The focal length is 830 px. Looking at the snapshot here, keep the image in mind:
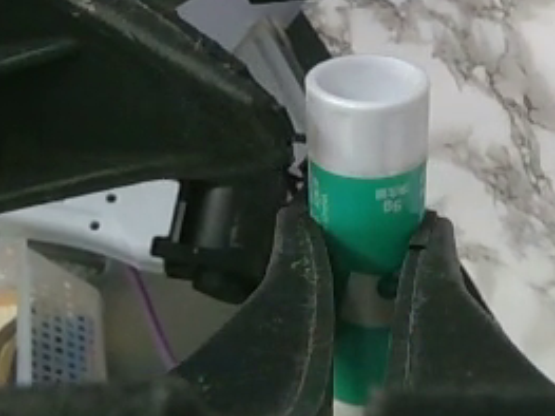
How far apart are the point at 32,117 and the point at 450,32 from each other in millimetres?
490

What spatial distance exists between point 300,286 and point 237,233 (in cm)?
40.0

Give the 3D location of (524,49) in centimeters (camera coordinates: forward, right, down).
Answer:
(53.4, 16.5, -10.6)

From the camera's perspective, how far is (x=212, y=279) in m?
0.52

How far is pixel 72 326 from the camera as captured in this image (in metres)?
0.80

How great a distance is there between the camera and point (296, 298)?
107mm

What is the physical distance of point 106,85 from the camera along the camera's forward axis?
0.425 feet

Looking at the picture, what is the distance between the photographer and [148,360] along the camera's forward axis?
2.541ft

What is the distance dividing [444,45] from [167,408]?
587mm

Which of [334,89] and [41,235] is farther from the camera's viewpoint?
[41,235]

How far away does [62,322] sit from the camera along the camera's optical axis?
79.3 cm

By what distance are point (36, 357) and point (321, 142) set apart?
648mm

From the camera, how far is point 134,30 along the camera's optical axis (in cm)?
11.9

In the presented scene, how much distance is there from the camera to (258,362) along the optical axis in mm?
88

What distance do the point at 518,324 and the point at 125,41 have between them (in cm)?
41.1

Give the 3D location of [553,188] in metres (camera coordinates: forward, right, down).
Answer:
(0.488, 0.168, -0.011)

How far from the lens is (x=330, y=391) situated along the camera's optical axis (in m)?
0.08

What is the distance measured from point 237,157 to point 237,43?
71.8 centimetres

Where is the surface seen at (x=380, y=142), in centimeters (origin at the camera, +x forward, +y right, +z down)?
(12.2, 1.5, -1.0)
